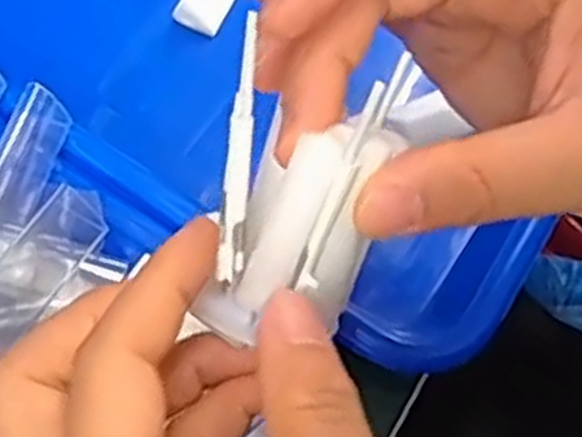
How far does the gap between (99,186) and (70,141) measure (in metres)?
0.018

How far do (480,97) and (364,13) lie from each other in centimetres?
6.0

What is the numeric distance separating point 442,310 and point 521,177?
107 millimetres

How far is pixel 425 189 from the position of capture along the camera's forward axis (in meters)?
0.203

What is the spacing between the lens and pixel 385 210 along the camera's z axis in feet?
0.670

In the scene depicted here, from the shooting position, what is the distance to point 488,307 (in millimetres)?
304

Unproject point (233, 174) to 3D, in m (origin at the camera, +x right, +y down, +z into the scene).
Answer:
(-0.013, -0.010, 0.210)

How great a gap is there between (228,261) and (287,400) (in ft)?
0.139

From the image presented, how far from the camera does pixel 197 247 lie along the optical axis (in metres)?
0.206

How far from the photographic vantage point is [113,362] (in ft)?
0.593

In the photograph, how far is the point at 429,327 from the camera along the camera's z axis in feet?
0.981

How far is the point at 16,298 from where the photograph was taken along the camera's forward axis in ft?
0.946

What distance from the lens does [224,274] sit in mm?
216

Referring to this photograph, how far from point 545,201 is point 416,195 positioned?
28mm

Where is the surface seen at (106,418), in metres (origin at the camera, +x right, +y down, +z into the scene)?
(-0.034, 0.037, 0.174)

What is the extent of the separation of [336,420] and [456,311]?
12.8 centimetres

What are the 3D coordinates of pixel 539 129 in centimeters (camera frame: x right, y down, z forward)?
(5.4, -2.0, 20.5)

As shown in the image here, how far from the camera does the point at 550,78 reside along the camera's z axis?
210 mm
